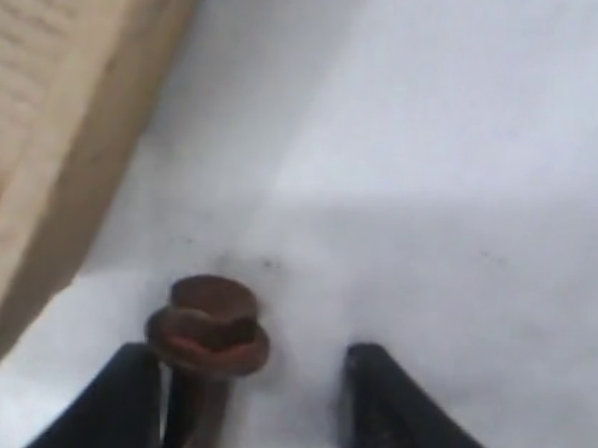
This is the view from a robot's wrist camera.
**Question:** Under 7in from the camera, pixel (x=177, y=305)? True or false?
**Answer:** True

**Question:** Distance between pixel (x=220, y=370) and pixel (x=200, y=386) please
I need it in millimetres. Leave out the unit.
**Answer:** 9

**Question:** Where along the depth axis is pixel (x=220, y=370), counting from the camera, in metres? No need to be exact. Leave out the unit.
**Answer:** 0.11

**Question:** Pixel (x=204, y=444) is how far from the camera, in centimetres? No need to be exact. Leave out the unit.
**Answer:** 12

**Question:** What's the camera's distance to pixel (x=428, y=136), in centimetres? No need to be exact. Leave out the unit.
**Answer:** 11

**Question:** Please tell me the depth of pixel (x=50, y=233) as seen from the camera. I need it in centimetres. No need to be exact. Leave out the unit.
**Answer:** 9

